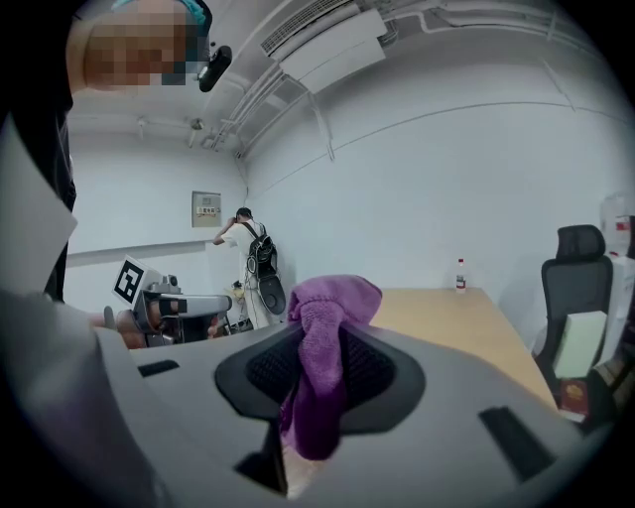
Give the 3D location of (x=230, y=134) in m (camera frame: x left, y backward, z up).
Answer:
(1.477, -1.839, 1.855)

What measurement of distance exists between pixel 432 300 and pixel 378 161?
3.877 ft

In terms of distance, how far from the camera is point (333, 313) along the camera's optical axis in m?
0.098

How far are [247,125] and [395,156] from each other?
7.463ft

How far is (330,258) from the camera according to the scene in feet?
5.129

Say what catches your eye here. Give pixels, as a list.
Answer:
- purple cloth (335,296)

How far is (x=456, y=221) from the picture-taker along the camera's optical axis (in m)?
0.858

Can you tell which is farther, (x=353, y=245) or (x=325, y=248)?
(x=325, y=248)

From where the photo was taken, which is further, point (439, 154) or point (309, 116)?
point (309, 116)

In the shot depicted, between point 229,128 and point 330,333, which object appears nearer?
point 330,333

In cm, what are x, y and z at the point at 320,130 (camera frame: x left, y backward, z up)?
(1.0, -141.3, 132.6)

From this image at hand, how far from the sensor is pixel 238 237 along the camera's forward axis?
1540 mm

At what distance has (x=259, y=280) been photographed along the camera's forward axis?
1.556m

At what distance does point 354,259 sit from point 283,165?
1595 millimetres

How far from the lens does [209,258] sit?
6.582ft

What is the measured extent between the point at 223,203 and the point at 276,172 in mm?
1088

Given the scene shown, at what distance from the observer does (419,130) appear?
2.962 ft

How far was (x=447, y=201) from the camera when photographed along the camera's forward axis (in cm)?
88.1
